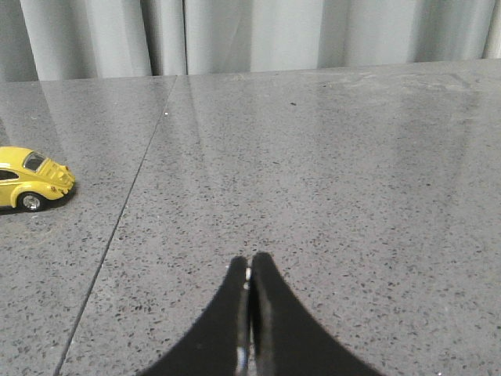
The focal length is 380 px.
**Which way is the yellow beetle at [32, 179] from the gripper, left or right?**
Left

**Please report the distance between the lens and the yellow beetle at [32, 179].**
28.7 cm

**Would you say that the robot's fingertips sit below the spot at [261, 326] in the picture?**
No

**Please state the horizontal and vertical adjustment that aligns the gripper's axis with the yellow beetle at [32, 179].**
16.3 cm left, 3.0 cm down

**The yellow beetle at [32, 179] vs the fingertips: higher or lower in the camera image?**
Higher

